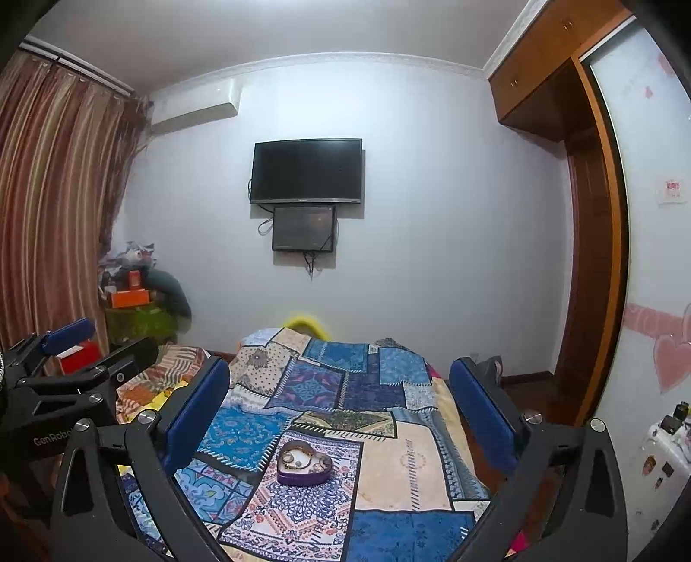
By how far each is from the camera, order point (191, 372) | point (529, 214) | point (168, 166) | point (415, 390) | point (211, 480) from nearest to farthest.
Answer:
point (211, 480), point (415, 390), point (191, 372), point (529, 214), point (168, 166)

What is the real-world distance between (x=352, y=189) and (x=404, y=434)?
1421 millimetres

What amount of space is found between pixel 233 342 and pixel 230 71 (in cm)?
225.7

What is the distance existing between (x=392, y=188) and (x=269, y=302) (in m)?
1.132

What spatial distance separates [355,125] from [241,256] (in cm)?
121.2

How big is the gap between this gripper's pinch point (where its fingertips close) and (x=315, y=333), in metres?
1.697

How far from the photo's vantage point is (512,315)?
5.483ft

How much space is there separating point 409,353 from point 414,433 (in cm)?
51.3

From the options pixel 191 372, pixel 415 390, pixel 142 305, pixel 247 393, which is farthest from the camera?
pixel 142 305

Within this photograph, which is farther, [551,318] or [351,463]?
[551,318]

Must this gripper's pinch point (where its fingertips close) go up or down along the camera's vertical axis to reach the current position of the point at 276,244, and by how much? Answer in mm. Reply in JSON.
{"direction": "up", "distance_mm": 304}

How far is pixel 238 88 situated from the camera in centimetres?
156.4

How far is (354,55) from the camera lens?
151.6cm

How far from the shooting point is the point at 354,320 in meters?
1.768

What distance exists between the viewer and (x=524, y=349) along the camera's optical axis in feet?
5.574

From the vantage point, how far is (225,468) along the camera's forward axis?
373 mm

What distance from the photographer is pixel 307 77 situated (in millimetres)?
1571

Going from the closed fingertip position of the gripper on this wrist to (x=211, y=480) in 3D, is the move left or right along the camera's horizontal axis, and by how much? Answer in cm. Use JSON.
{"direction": "left", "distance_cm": 21.5}

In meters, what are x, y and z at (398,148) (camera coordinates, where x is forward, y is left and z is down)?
(1.599, -0.415, -0.921)

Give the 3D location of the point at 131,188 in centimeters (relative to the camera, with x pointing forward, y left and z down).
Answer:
(178.4, 187.7, -88.7)

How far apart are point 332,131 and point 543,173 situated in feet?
5.509

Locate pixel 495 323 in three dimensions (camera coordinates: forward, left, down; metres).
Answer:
(1.691, -1.157, 0.276)

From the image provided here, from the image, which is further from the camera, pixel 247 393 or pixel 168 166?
pixel 168 166

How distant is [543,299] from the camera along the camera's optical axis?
5.344 feet

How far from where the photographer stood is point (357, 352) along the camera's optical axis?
1.093 metres

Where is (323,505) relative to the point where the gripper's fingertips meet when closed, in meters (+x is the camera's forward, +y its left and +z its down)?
(0.188, 0.023, 0.313)

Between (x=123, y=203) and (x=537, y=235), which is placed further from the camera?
(x=123, y=203)
